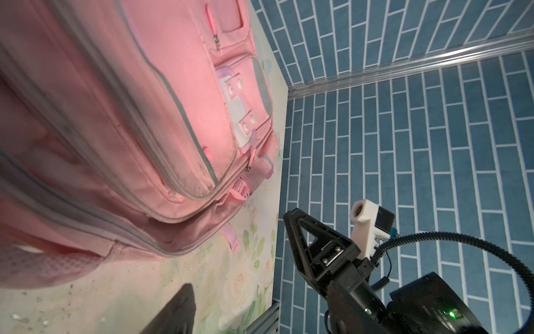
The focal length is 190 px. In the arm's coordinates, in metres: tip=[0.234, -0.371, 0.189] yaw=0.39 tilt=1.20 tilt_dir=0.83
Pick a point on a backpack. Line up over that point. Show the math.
Backpack: at (140, 142)
Going straight down, the gripper lands at: (116, 246)
Gap right in the picture ≈ 0.016 m
Gap up in the picture ≈ 0.075 m
Picture right, in the arm's axes = (cos(yaw), sin(yaw)) = (cos(0.39), sin(0.39)) = (0.925, 0.380)
Picture up, in the arm's axes = (-sin(yaw), cos(yaw)) = (-0.380, 0.925)
Move = gap right × picture right + gap up × picture up = 0.016 × (0.925, 0.380) + 0.075 × (-0.380, 0.925) = (-0.014, 0.075) m
Goal = tip + move = (0.234, -0.371) + (-0.014, 0.075) = (0.220, -0.296) m
Distance to move = √((-0.014)² + 0.075²) = 0.076 m
Lined up before moving (within 0.02 m)? 0.076 ≥ 0.02, so no
